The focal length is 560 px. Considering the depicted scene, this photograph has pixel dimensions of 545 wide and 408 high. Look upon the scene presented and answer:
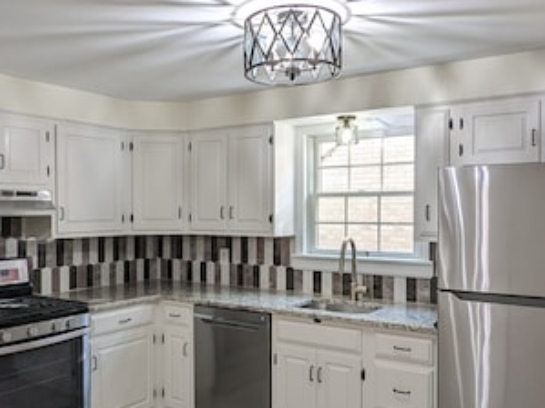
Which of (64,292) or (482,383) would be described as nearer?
(482,383)

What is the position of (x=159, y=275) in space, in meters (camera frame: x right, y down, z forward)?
(-0.96, 0.61, 4.68)

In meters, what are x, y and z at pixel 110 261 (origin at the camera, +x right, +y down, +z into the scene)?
(-1.30, 0.46, 4.39)

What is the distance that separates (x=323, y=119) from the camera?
377 cm

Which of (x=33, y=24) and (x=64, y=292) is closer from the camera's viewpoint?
(x=33, y=24)

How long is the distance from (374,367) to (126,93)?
8.04ft

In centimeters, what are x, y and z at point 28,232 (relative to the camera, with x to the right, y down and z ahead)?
(-168, 19, 375)

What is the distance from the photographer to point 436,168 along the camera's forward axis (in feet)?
10.7

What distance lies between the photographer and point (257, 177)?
3.95m

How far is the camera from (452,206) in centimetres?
274

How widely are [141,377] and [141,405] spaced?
190 millimetres

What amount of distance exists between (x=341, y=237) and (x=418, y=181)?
86 centimetres

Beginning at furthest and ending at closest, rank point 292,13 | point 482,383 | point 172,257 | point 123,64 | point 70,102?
1. point 172,257
2. point 70,102
3. point 123,64
4. point 482,383
5. point 292,13

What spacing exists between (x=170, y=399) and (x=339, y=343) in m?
1.42

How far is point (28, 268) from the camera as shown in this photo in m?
3.71

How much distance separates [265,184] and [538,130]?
173cm

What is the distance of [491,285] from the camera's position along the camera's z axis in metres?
2.63

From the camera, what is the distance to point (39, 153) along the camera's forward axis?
3546mm

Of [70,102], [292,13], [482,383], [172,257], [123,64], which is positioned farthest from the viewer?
[172,257]

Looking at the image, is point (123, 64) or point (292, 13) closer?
point (292, 13)

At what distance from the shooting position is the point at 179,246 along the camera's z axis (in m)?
4.63

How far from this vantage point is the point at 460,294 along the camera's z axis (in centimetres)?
272

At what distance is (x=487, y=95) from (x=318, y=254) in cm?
159
